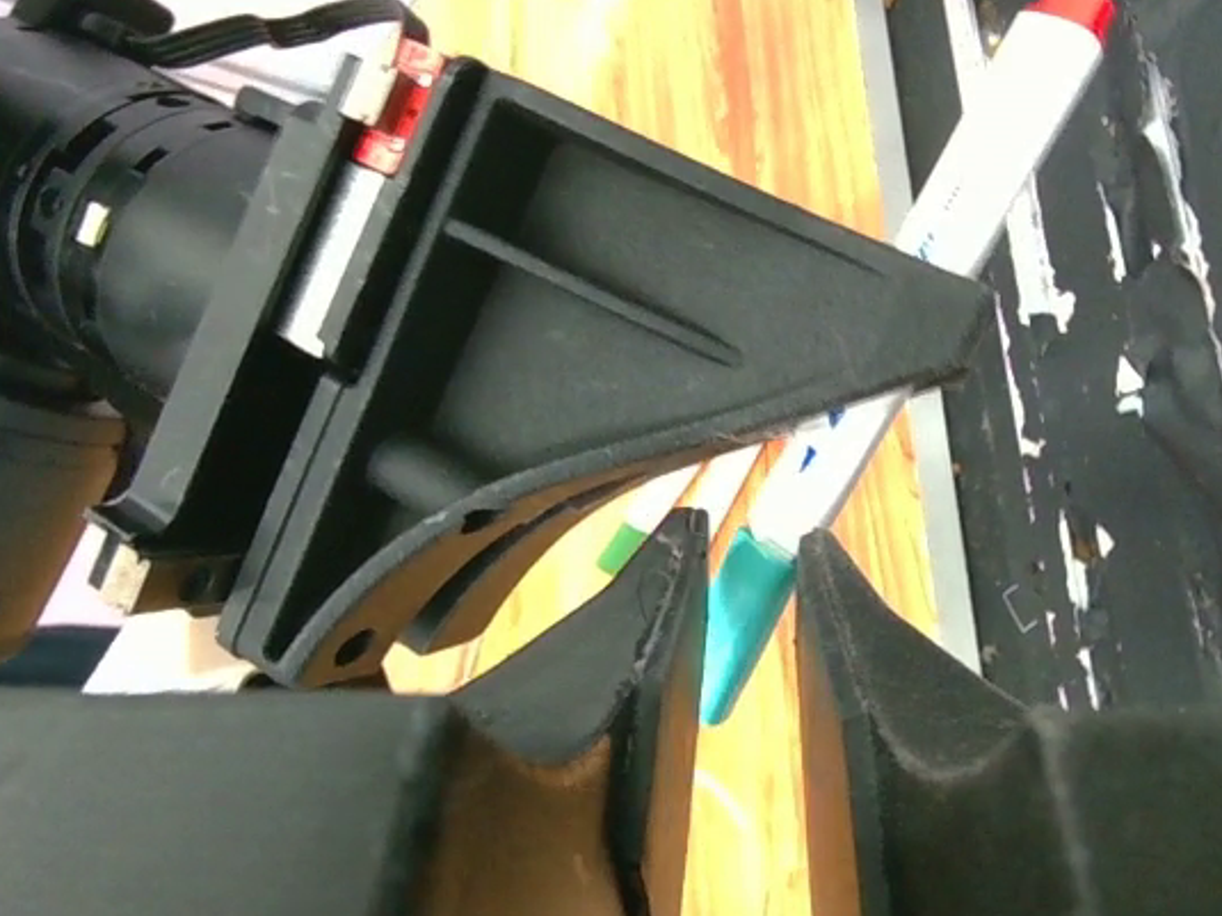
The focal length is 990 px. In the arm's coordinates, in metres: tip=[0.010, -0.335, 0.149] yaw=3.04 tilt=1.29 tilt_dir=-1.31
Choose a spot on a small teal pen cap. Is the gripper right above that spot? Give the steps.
Small teal pen cap: pixel (754, 581)
Where the gripper would land: (766, 538)
Gap right in the image ~ -0.002 m
Gap up in the image ~ -0.006 m
Image right, in the arm's axes = (cos(yaw), sin(yaw)) = (cos(3.04), sin(3.04)) = (-0.995, 0.101)
Image up, in the arm's axes = (-sin(yaw), cos(yaw)) = (-0.101, -0.995)
Move = gap right * image right + gap up * image up = -0.002 * (-0.995, 0.101) + (-0.006) * (-0.101, -0.995) = (0.003, 0.006) m
Target = tip + move = (0.010, -0.335) + (0.003, 0.006) = (0.013, -0.329) m
Distance to move = sqrt(0.003**2 + 0.006**2) = 0.007 m
Lined up (within 0.02 m)? 0.007 < 0.02, so yes
